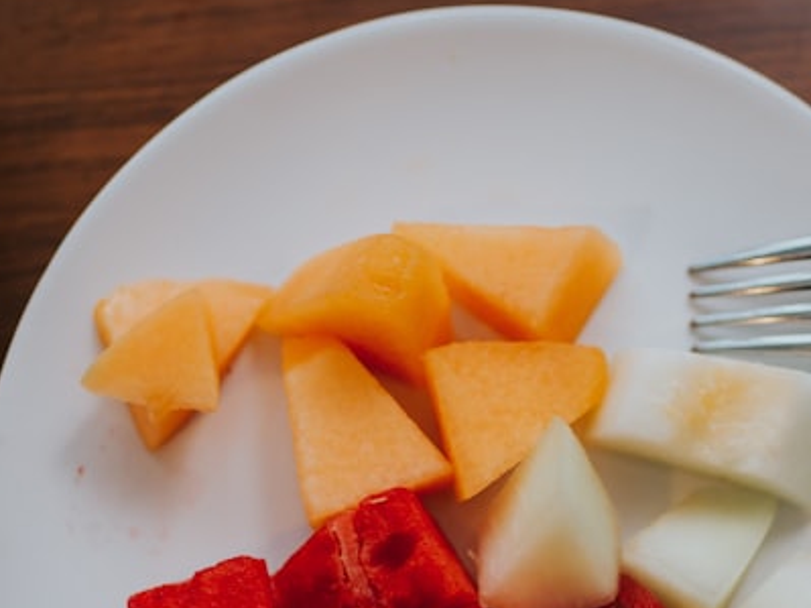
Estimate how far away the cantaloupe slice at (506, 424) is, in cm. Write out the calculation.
Edges: (427, 383), (608, 383)
True size ≈ 3.9 cm
Size in the image = 608 − 427 = 181 px
Focal length ≈ 1830 px
Depth = focal length × true size / size in the image = 1830 × 3.9 / 181 = 39.4 cm
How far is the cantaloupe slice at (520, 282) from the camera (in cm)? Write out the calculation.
Edges: (393, 232), (609, 238)
True size ≈ 4.7 cm
Size in the image = √((609 − 393)² + (238 − 232)²) = 216 px
Depth = focal length × true size / size in the image = 1830 × 4.7 / 216 = 39.8 cm
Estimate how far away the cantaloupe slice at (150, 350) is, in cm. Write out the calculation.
Edges: (83, 376), (220, 376)
True size ≈ 2.9 cm
Size in the image = 220 − 83 = 137 px
Depth = focal length × true size / size in the image = 1830 × 2.9 / 137 = 38.7 cm
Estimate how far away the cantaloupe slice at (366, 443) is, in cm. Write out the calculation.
Edges: (291, 338), (347, 512)
True size ≈ 3.9 cm
Size in the image = √((347 − 291)² + (512 − 338)²) = 183 px
Depth = focal length × true size / size in the image = 1830 × 3.9 / 183 = 39.0 cm
